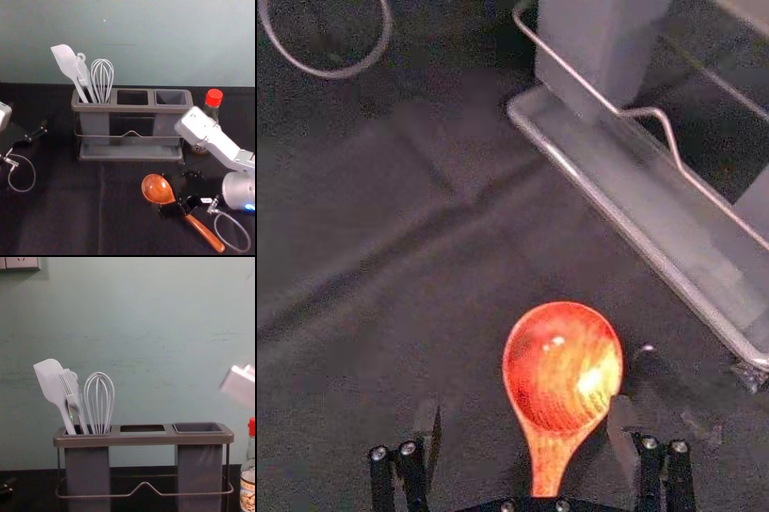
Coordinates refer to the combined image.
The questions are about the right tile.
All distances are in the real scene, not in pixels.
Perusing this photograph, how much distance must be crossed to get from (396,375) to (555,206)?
14.8cm

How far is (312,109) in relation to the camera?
0.320 metres

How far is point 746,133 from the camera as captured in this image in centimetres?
32.2

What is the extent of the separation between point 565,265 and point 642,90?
6.85 inches

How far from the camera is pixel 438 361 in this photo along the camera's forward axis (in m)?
0.240

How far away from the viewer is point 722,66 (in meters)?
0.351

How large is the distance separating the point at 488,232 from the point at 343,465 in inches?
6.22

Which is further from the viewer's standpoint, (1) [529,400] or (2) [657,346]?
(2) [657,346]

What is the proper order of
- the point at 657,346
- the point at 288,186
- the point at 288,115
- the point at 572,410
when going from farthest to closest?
the point at 288,115 > the point at 288,186 > the point at 657,346 > the point at 572,410

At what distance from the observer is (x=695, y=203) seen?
27.9cm

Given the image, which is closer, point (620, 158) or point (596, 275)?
point (596, 275)

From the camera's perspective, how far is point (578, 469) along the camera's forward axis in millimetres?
217

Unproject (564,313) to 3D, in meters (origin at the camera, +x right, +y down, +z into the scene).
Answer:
(0.027, 0.031, 0.224)

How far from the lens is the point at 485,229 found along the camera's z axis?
0.914 ft

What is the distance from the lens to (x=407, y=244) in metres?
0.272

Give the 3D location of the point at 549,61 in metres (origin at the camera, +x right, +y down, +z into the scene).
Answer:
(0.022, -0.119, 0.258)

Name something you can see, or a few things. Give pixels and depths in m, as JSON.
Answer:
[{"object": "spoon", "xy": [556, 368], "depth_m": 0.227}]

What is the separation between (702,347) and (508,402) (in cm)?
11.7
